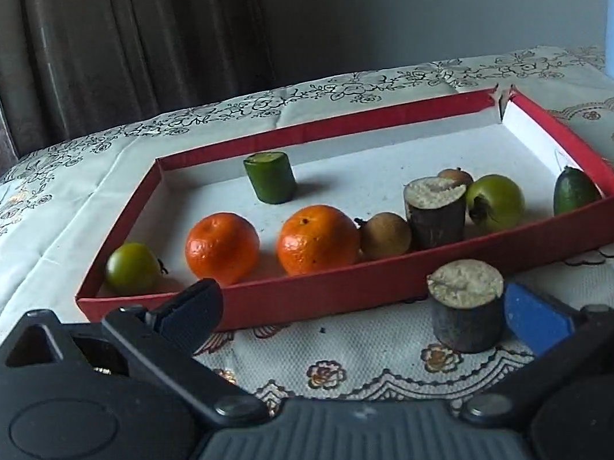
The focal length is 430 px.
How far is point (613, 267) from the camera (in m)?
0.204
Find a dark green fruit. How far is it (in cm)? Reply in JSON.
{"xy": [575, 191], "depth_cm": 21.6}
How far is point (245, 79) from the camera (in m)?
1.256
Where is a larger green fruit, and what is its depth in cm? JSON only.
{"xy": [496, 201], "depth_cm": 23.4}
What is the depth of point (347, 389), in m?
0.171
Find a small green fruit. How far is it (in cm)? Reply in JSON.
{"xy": [132, 267], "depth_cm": 22.2}
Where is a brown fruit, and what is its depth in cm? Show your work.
Pixel: (384, 236)
Edge pixels: (360, 239), (410, 231)
Size in pixels = √((410 - 360)² + (239 - 231)²) = 51 px
True size ≈ 2.7 cm
Distance from the camera = focal length · true size / size in pixels = 430 · 2.7 / 51 = 22.8 cm
